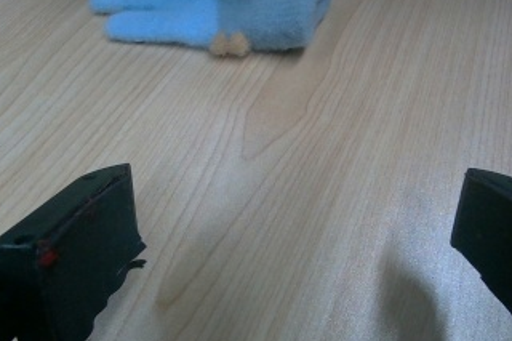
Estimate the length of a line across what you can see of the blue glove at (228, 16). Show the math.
Physical size ≈ 10.8 cm
Edge pixels: (111, 16), (322, 16)
Size in pixels = 322 - 111 = 211 px
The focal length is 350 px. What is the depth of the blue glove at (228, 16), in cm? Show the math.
Depth = focal length * physical size / size in pixels = 350 * 10.8 / 211 = 17.9 cm
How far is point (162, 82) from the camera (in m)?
0.159
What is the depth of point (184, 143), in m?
0.139
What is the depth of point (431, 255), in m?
0.111
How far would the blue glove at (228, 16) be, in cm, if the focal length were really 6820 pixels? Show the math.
Depth = focal length * physical size / size in pixels = 6820 * 10.8 / 211 = 349.1 cm
